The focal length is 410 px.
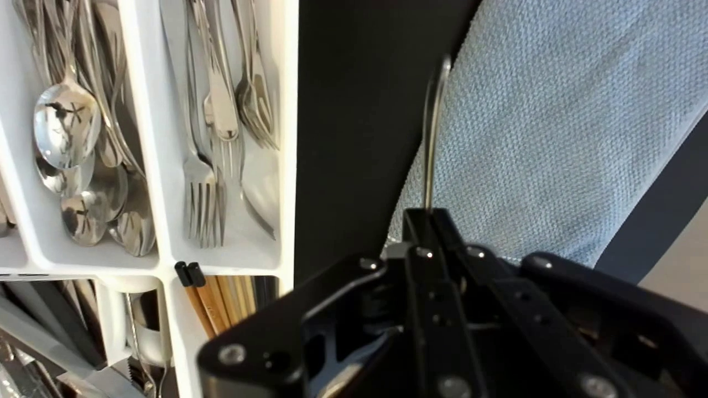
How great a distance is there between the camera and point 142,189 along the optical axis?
30.6cm

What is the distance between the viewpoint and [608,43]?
29.5cm

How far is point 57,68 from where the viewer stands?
0.274m

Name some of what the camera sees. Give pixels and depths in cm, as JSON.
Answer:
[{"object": "folded grey-blue cloth", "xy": [552, 127], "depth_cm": 32.0}, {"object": "white cutlery tray", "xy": [288, 165], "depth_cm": 28.8}, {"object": "thin metal utensil", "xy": [433, 139], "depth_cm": 17.2}]

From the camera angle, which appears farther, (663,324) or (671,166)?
(671,166)

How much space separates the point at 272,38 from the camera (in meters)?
0.279

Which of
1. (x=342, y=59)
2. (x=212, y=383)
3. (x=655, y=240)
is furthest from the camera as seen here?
(x=655, y=240)

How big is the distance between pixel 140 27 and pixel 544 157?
305mm

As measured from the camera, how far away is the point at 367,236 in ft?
1.217

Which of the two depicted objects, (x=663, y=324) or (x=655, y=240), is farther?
(x=655, y=240)

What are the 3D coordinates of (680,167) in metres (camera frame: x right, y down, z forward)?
(0.289, -0.029, 0.362)

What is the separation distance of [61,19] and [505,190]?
13.46 inches

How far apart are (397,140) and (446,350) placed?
0.873 feet

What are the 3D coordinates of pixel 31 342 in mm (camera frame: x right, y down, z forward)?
(-264, 116, 330)

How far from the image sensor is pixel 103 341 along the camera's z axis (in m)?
0.360

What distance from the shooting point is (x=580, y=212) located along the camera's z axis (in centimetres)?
35.7

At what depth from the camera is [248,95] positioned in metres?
0.293

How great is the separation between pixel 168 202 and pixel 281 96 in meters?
0.113
